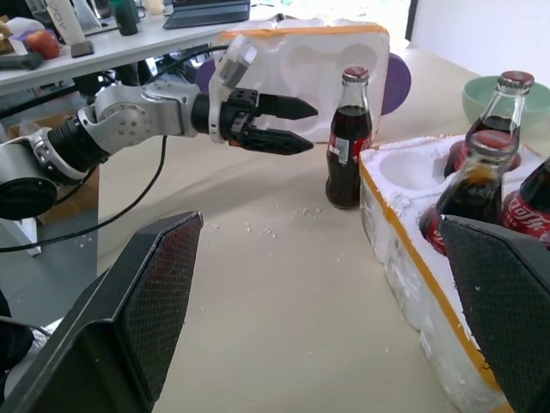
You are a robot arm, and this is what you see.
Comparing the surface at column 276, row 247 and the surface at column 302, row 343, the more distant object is the surface at column 276, row 247.
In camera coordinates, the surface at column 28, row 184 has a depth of 0.346 m.
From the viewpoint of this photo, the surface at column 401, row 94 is 0.557 m away.
